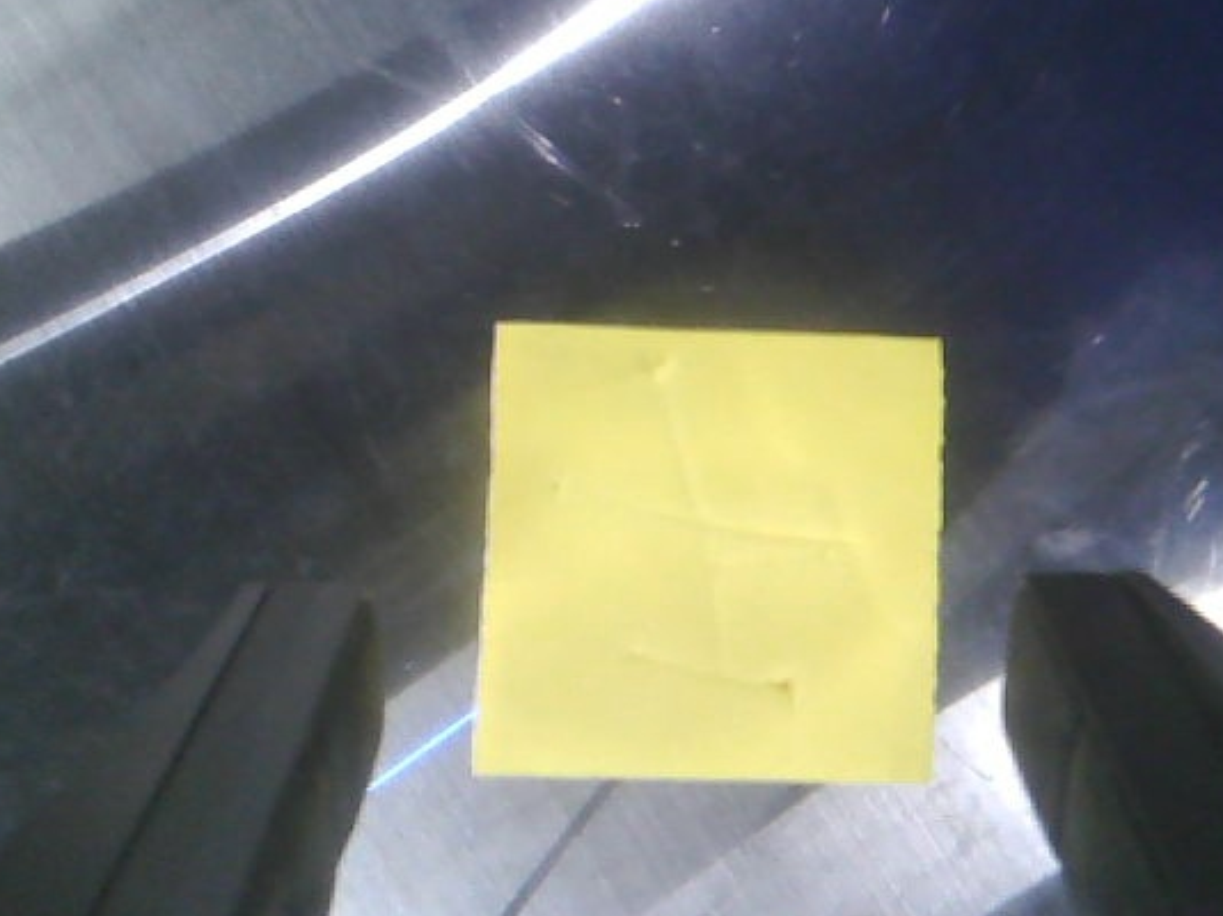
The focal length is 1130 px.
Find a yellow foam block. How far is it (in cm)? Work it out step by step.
Location: (713, 585)
Edge pixels: (488, 547), (937, 563)
Span in the image = √((937 − 488)² + (563 − 547)²) = 449 px
Physical span ≈ 6.3 cm
Depth = focal length × physical span / span in the image = 1130 × 6.3 / 449 = 15.9 cm
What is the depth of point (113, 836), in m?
0.073
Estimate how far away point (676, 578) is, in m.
0.157
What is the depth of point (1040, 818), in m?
0.103
